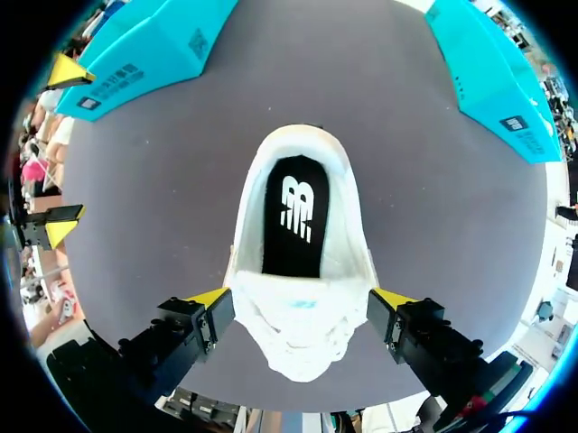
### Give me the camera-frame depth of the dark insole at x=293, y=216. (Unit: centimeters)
Roughly 17.1cm.

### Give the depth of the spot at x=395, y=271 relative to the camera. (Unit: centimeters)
About 22.3cm from the camera.

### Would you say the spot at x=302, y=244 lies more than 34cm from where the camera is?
No.

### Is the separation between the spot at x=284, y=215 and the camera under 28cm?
Yes.

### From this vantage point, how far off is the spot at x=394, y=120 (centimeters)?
Estimated at 19.8cm.

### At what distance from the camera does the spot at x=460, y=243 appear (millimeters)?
Roughly 220mm.

